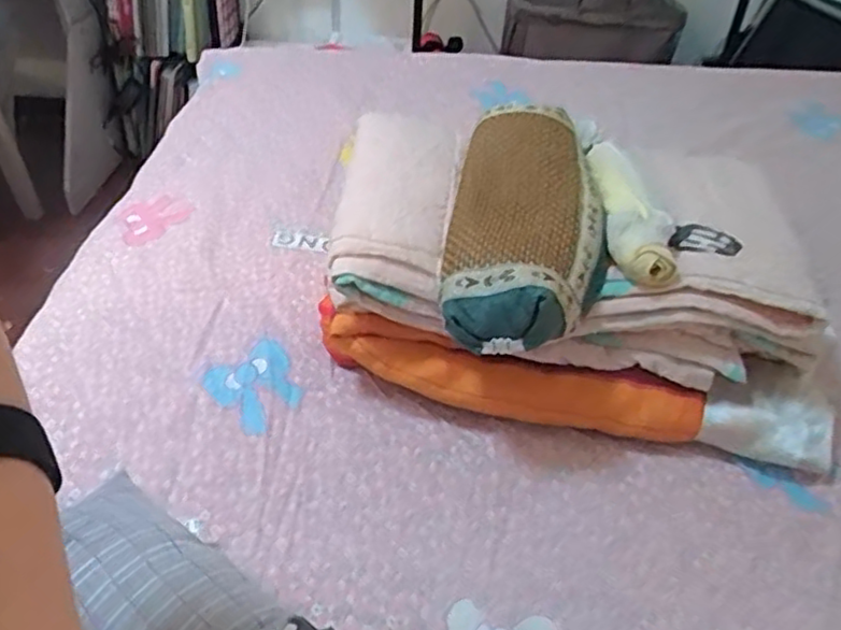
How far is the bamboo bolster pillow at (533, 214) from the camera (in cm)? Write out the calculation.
Opposite edges: (525, 105), (516, 354)
Real size ≈ 25.4 cm
Size in the image = √((525 - 516)² + (354 - 105)²) = 249 px
Focal length ≈ 720 px
Depth = focal length × real size / size in the image = 720 × 25.4 / 249 = 73.4 cm
